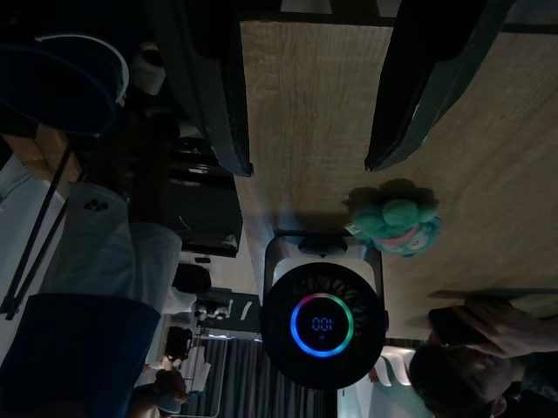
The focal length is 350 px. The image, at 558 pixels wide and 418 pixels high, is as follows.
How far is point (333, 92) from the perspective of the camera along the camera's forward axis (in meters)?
0.245

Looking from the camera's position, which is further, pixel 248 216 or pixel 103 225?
pixel 103 225

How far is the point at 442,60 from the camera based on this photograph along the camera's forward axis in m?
0.065

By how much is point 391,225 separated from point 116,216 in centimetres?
81.7

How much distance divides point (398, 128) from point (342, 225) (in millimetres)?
367

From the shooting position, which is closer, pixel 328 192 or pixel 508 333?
pixel 328 192

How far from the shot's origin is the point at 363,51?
214 mm

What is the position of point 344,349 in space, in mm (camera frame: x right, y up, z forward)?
(79, -156, 411)

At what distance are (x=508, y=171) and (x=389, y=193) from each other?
109 mm

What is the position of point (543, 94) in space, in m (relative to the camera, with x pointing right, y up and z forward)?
(0.182, 0.084, 0.236)

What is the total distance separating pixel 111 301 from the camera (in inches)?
34.52

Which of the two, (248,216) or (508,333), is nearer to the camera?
(248,216)

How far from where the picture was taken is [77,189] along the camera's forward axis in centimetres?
95.1

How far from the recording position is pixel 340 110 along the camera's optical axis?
0.260 m

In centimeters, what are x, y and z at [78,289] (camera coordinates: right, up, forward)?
(-49.1, -17.7, 85.7)

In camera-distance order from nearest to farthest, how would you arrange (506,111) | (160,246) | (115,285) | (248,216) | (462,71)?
(462,71)
(506,111)
(248,216)
(115,285)
(160,246)

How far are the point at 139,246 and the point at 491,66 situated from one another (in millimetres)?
978

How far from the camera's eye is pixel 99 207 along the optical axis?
0.939 m

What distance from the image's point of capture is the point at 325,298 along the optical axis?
423mm

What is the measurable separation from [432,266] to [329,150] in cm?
35.8

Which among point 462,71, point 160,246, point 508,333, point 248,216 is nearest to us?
point 462,71

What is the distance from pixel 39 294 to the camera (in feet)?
2.802

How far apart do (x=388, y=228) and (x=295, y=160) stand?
0.406 feet
